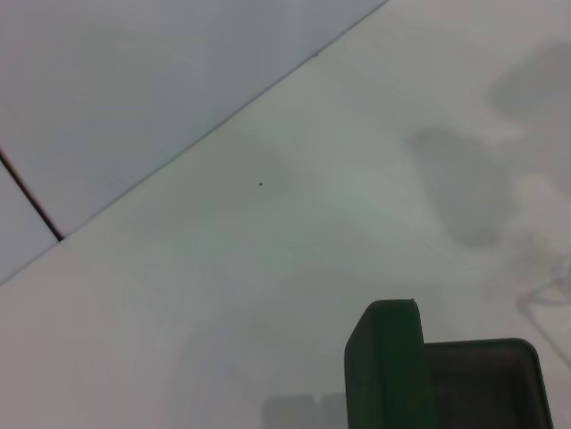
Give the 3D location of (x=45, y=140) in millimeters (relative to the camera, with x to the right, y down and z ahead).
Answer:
(-143, -44, 359)

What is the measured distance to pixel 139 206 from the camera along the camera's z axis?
16.95 inches

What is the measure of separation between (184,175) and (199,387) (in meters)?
0.163

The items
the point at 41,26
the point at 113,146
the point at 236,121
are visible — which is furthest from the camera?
the point at 236,121

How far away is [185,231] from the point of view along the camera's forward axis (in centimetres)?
41.5

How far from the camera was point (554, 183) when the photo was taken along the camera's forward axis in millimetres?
410

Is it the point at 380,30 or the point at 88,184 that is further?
the point at 380,30

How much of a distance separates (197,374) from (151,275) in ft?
0.257

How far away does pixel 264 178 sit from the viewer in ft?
1.433

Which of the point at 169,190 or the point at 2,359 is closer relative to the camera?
the point at 2,359

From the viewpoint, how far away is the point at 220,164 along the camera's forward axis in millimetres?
448

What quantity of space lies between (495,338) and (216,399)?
0.532 ft

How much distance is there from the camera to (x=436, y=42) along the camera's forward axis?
507 millimetres

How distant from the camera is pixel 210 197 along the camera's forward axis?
0.430 metres

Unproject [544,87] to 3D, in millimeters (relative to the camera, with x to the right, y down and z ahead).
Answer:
(195, -95, 464)

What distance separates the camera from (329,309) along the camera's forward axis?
0.370m

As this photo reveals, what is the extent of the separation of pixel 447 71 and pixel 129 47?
0.253 metres

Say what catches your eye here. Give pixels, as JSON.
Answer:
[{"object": "lined tray", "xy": [428, 397]}]
